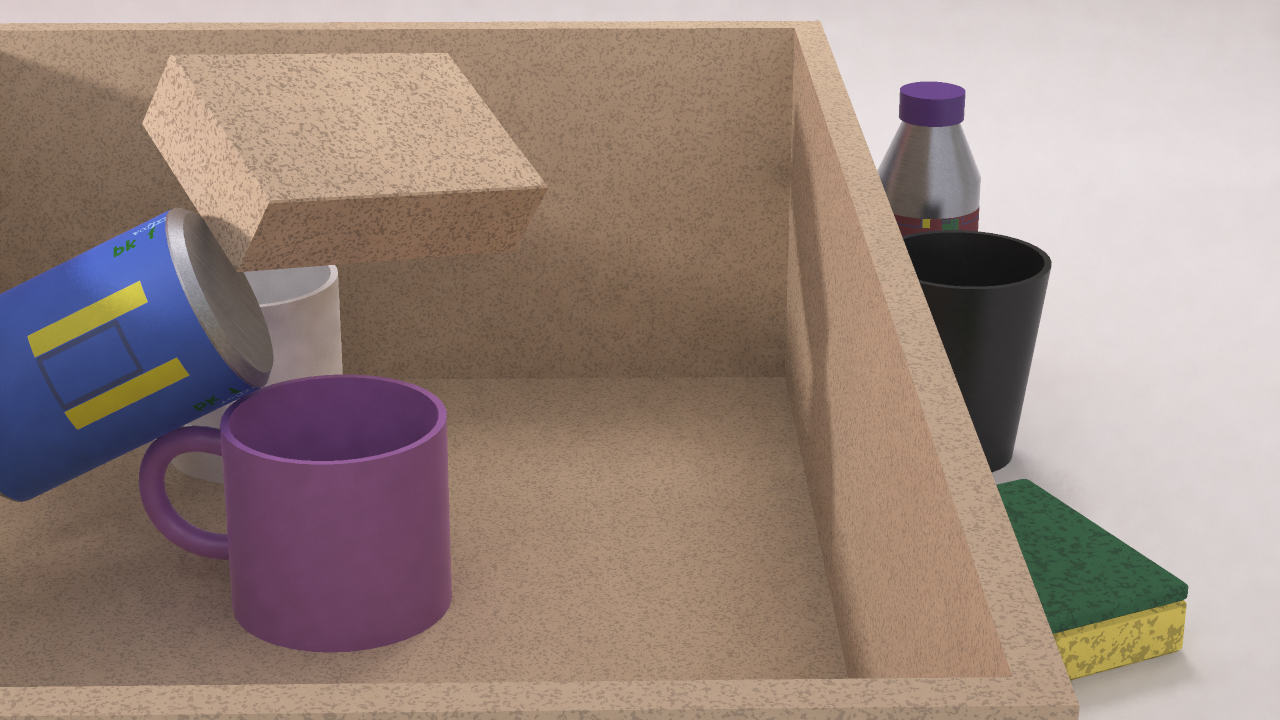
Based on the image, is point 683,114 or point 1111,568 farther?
point 683,114

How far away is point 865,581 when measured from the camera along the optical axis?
0.821 m

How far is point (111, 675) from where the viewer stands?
876 millimetres

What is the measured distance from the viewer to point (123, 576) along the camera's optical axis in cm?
94.8

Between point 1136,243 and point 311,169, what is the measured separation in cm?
56.9

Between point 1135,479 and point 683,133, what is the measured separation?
0.824ft

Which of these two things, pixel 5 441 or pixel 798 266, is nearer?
pixel 5 441

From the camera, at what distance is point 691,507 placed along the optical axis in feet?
3.302

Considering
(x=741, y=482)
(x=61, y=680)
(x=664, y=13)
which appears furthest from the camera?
(x=664, y=13)

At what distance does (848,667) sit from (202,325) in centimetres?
26.2

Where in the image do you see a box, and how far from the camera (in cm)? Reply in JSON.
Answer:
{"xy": [341, 158], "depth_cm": 92.3}

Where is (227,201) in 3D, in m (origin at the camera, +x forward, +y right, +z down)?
(0.904, -0.153, -0.059)

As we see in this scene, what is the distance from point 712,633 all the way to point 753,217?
26.2cm

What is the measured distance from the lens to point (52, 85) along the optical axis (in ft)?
3.528

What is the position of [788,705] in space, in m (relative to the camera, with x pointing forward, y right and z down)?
(0.530, 0.032, 0.075)

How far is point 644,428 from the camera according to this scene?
1081 mm

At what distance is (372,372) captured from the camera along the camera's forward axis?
3.711 feet

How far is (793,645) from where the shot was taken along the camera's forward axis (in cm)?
89.8
